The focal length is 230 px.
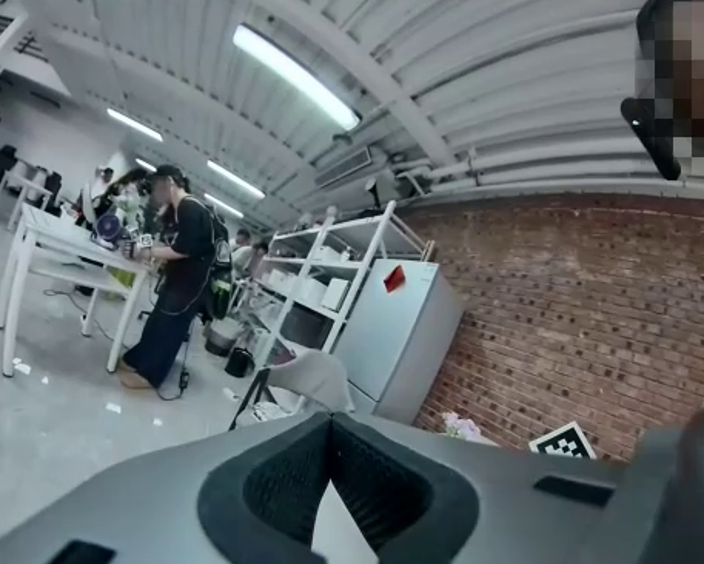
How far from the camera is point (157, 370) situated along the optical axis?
46.43 inches

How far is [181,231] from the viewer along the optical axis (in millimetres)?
1139

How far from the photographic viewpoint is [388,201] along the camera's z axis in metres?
2.822

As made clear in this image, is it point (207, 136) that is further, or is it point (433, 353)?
point (207, 136)

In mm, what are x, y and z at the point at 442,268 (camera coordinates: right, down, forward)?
(815, -122, 2042)

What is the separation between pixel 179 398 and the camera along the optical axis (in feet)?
4.194

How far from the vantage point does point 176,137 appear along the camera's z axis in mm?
3419

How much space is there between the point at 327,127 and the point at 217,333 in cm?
270.3

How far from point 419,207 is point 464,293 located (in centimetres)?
128.1

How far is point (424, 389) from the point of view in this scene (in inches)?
59.08

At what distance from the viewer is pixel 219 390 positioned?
168.2 centimetres

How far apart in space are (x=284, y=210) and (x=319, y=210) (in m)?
0.851

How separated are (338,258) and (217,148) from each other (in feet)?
11.515

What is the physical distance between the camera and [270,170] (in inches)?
149.59

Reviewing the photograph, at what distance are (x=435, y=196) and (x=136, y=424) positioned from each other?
10.328 ft

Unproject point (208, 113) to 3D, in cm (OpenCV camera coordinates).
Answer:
(-191.7, -240.1, 250.2)

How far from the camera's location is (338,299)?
185.8 centimetres

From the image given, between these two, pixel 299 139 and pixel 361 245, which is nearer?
pixel 361 245

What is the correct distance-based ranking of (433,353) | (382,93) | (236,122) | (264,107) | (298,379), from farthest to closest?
(236,122) → (264,107) → (382,93) → (433,353) → (298,379)

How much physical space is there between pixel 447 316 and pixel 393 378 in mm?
571

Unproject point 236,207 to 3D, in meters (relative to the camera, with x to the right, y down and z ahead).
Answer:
(-2.598, -1.747, 4.812)

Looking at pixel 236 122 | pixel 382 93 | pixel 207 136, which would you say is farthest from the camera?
pixel 207 136

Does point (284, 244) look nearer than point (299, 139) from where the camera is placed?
No
